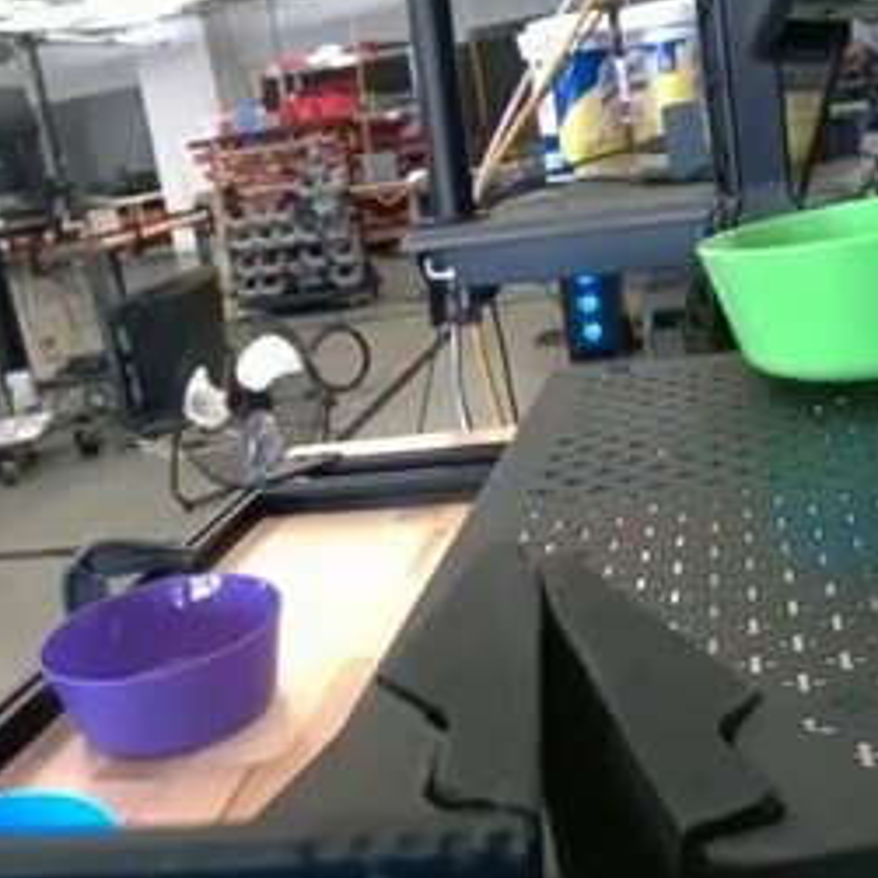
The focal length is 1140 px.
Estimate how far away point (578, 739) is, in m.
0.09
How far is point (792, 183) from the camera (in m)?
0.70
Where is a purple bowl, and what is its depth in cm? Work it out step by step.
Location: (159, 701)
Edges: (64, 702), (276, 631)
Apparent size = √((276 - 64)² + (702 - 631)²) = 224 px
Physical size ≈ 9.3 cm
Depth = focal length · physical size / apparent size = 1140 · 9.3 / 224 = 47.3 cm
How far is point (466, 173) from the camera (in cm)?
110.4
